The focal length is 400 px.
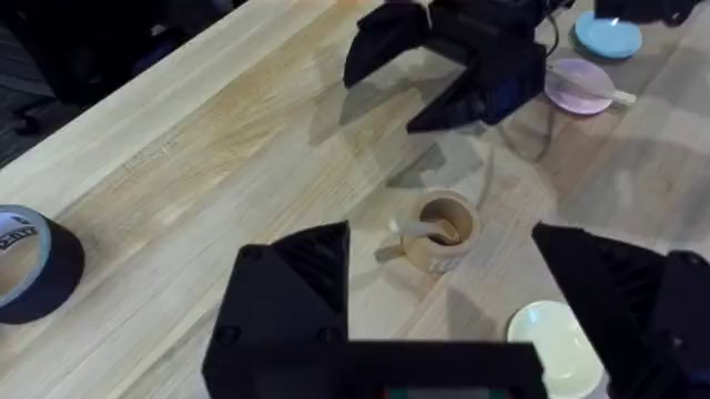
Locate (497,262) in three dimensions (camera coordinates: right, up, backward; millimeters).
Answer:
(137, -55, -380)

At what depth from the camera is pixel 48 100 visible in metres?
1.499

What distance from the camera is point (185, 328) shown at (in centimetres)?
35.1

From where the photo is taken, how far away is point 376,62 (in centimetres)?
35.9

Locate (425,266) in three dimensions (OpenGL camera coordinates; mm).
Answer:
(66, -57, -364)

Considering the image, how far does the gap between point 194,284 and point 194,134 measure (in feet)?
0.544

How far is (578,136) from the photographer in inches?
17.36

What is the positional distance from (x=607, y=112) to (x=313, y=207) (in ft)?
1.141

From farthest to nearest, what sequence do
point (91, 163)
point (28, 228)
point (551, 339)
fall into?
1. point (91, 163)
2. point (28, 228)
3. point (551, 339)

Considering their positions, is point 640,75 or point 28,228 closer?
point 28,228

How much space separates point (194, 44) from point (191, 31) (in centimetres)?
129.1

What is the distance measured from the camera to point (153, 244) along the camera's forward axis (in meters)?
0.384

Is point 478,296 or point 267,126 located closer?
point 478,296

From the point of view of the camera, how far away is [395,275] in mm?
373

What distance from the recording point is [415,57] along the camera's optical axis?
0.488 meters

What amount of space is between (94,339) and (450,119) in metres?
0.347

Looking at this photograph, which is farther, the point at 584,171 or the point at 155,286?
the point at 584,171

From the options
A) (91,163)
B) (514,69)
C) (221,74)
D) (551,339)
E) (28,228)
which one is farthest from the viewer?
(221,74)

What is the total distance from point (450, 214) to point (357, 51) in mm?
169

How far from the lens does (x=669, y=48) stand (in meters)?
0.498

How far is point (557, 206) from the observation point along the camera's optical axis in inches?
15.93

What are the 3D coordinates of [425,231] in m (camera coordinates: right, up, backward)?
(0.062, -0.023, -0.338)

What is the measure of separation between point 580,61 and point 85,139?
0.562 m
